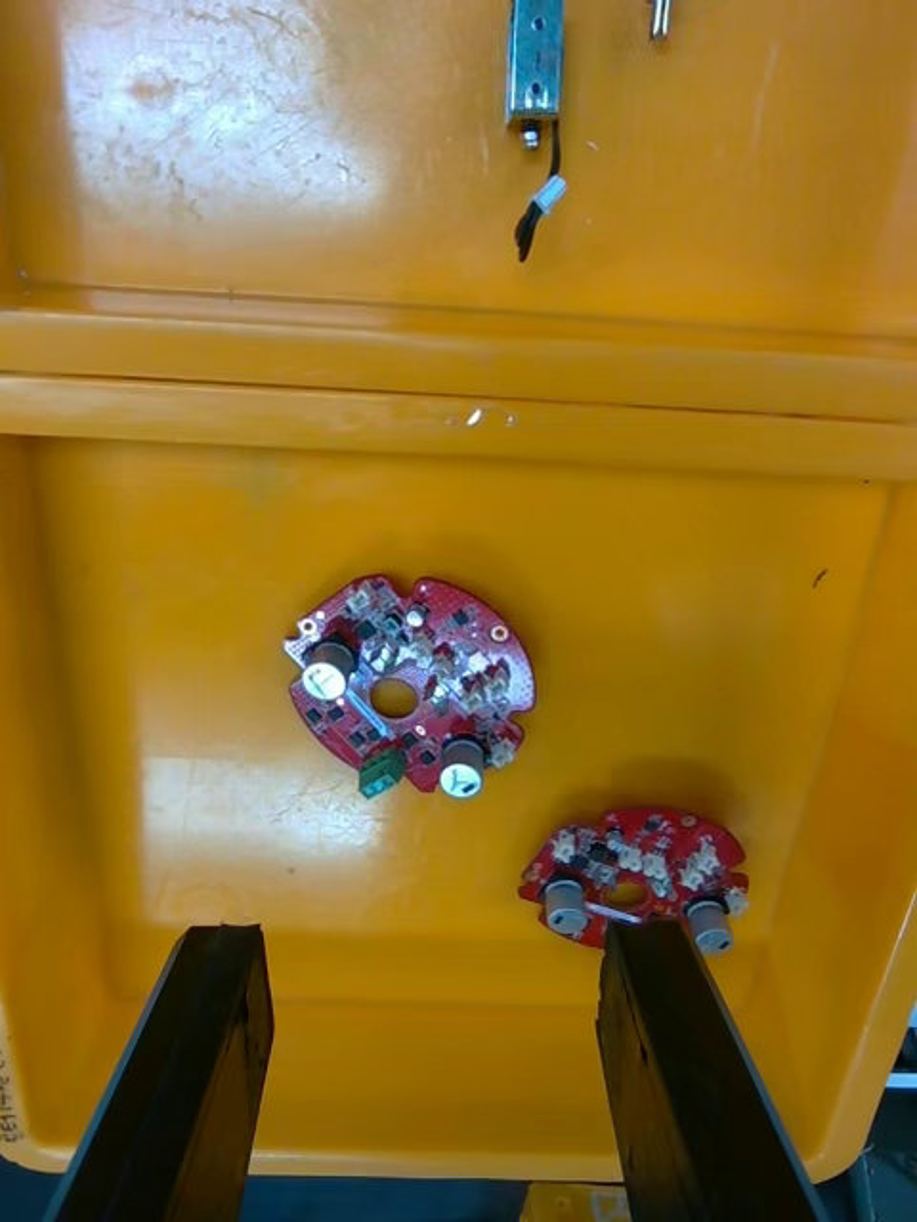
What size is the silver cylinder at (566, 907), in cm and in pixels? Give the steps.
Physical span ≈ 2.2 cm
Opposite edges: (566, 879), (566, 934)
Apparent span = 934 − 879 = 55 px
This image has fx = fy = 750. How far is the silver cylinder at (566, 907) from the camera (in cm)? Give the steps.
Depth = focal length × physical span ÷ apparent span = 750 × 2.2 ÷ 55 = 30.0 cm
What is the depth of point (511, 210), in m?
0.23
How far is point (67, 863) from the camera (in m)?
0.30
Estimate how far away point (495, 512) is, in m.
0.26
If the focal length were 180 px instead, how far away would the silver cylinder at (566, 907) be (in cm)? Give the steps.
Depth = focal length × physical span ÷ apparent span = 180 × 2.2 ÷ 55 = 7.2 cm
